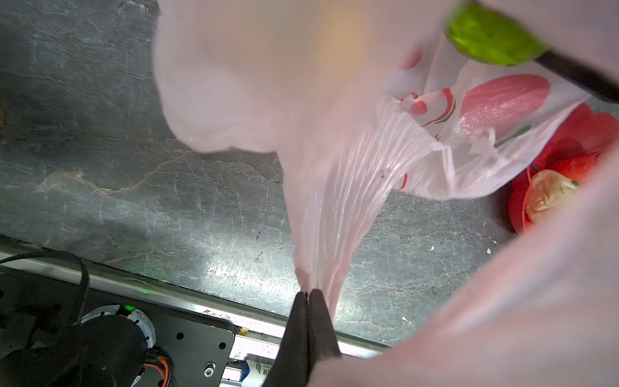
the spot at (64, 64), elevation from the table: 0.000 m
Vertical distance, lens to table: 0.242 m
